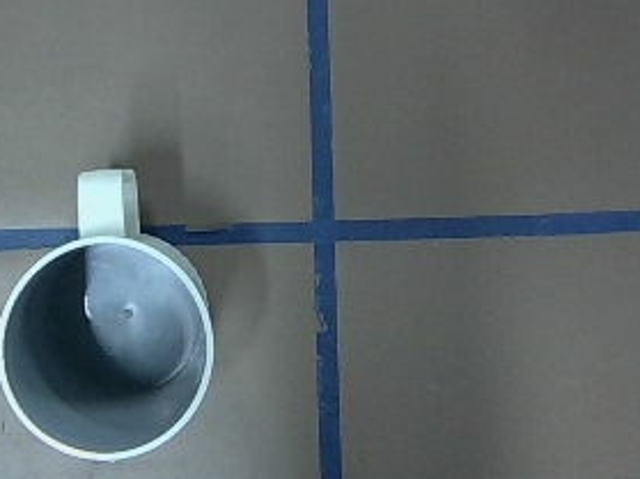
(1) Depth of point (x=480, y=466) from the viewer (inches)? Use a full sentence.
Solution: In camera coordinates, point (x=480, y=466) has a depth of 20.4 in.
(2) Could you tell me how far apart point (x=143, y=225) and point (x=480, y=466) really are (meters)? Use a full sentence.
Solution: Taking depth into account, point (x=143, y=225) and point (x=480, y=466) are 0.192 m apart.
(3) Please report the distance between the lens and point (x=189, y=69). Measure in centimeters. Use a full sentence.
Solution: In this image, the depth of point (x=189, y=69) is roughly 49.2 cm.
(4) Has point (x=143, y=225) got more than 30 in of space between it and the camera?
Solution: no
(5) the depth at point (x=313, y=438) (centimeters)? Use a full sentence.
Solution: The range from the camera to point (x=313, y=438) is 50.9 cm.
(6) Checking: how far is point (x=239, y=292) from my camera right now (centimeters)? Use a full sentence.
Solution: In this image, the depth of point (x=239, y=292) is roughly 50.1 cm.
